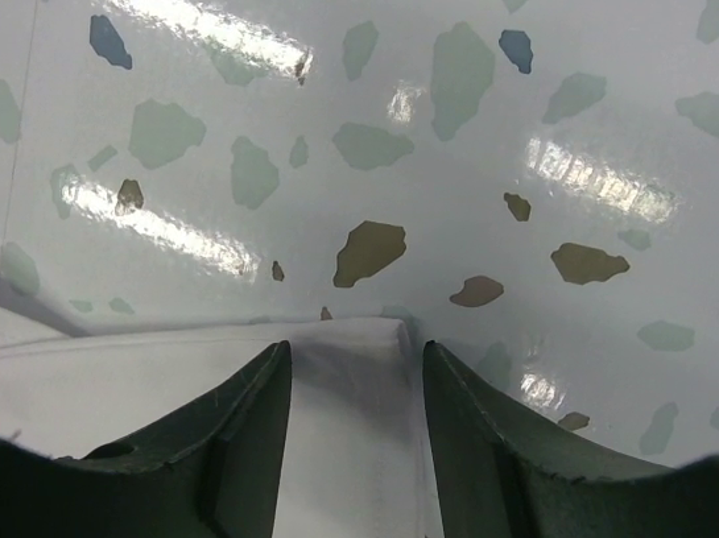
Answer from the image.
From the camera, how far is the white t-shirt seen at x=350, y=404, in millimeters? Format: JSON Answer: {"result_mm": 160}
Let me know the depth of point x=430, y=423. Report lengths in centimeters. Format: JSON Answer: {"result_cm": 13.0}
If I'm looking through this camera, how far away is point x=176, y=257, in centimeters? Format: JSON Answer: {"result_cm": 15.7}
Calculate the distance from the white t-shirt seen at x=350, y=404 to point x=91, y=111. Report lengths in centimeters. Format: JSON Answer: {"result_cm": 11.5}
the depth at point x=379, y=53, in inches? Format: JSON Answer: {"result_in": 5.2}
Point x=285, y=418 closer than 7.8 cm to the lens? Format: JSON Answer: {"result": false}
